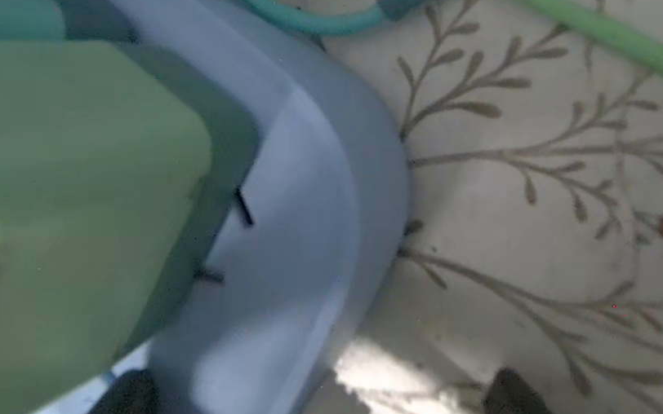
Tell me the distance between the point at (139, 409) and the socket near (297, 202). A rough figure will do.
I'd say 4 centimetres.
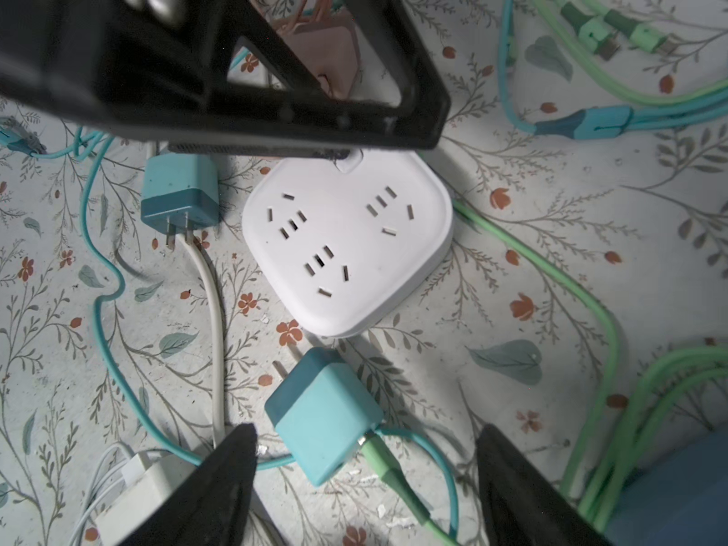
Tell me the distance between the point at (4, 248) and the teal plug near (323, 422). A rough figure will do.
I'd say 34 centimetres.
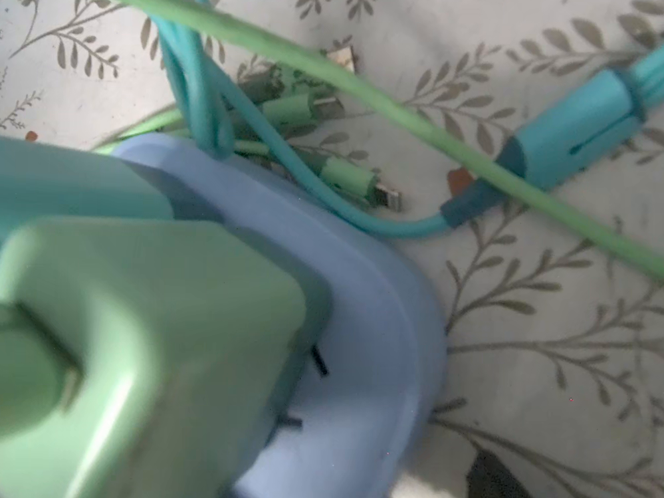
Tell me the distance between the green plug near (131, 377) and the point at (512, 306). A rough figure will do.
I'd say 8 centimetres.
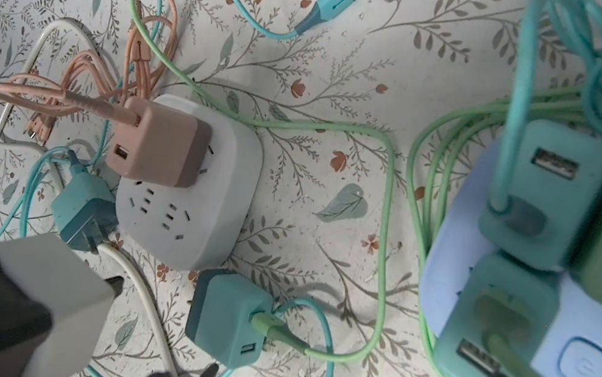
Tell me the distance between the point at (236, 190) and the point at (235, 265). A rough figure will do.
I'd say 5 centimetres.
